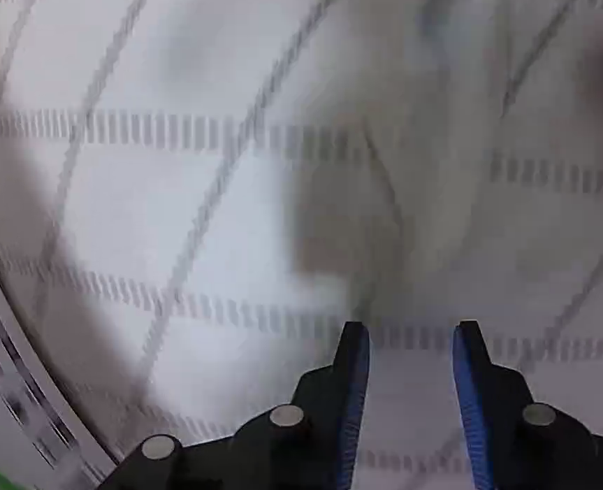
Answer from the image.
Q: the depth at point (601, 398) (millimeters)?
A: 120 mm.
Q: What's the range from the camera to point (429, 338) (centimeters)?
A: 12.5 cm.
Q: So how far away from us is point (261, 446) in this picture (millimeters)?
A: 69 mm.
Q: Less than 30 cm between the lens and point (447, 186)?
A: Yes.
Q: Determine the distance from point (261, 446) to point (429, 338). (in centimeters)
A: 7.3 cm.
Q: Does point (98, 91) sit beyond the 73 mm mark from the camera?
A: Yes.
